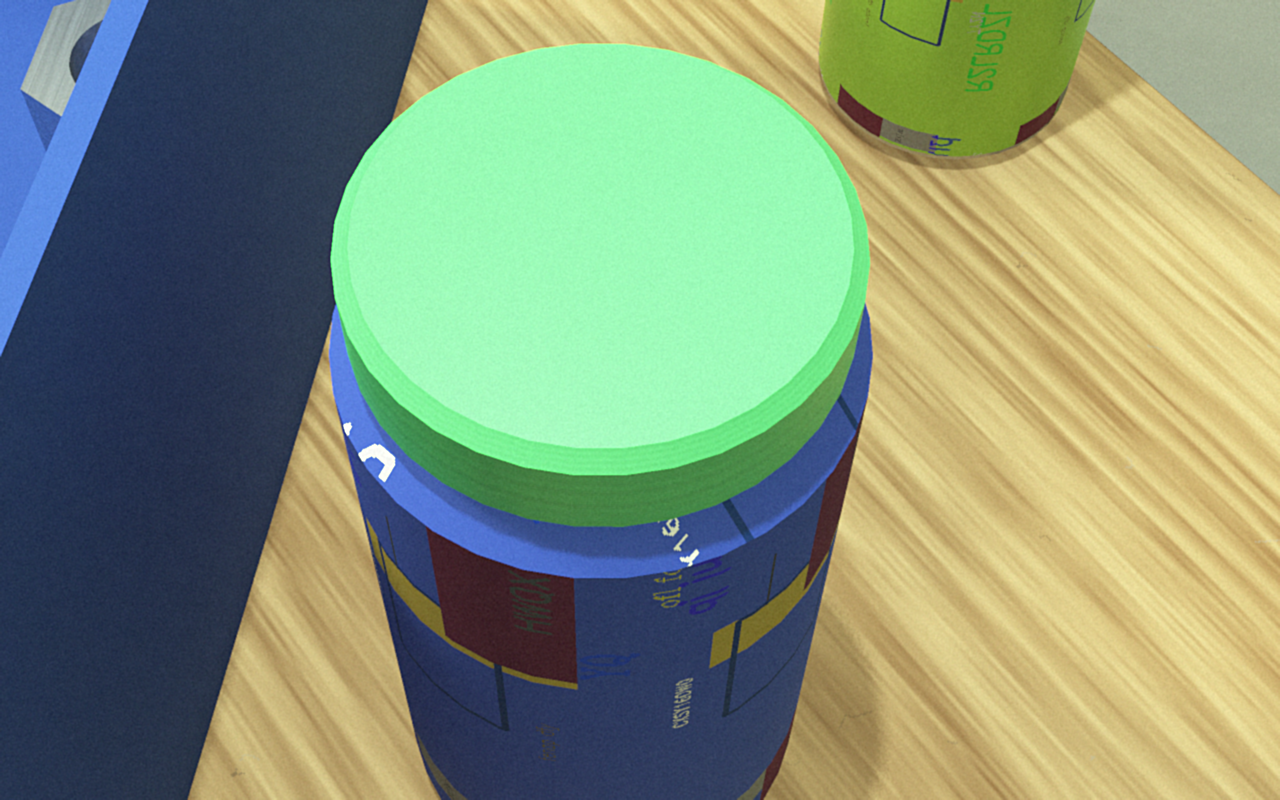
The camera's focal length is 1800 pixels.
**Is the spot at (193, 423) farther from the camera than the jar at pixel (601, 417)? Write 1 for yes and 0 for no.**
1

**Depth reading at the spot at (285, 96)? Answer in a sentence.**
The camera is separated from the spot at (285, 96) by 29.9 centimetres.

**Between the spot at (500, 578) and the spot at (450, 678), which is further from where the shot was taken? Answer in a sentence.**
Of the spot at (450, 678) and the spot at (500, 578), the one with the larger depth is the spot at (450, 678).

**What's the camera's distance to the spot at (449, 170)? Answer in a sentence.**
The camera is separated from the spot at (449, 170) by 20.0 centimetres.

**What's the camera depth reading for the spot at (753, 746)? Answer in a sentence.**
From where the picture was taken, the spot at (753, 746) is about 26.1 centimetres away.

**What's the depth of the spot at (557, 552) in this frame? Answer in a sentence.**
The photo places the spot at (557, 552) at a depth of 19.5 centimetres.

